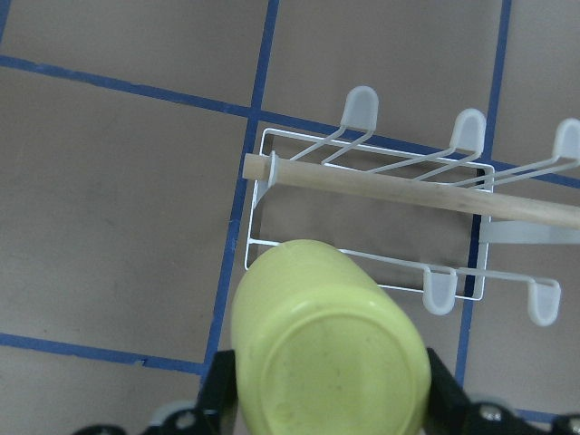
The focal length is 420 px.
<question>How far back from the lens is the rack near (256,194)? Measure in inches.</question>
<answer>15.3 in</answer>
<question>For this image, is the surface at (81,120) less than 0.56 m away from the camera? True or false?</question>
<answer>true</answer>
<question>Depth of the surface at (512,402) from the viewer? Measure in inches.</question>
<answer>16.1 in</answer>
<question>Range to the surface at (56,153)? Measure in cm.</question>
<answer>37.2 cm</answer>
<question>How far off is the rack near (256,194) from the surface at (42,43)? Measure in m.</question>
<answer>0.234 m</answer>
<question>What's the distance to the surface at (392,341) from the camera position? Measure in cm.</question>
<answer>12.5 cm</answer>
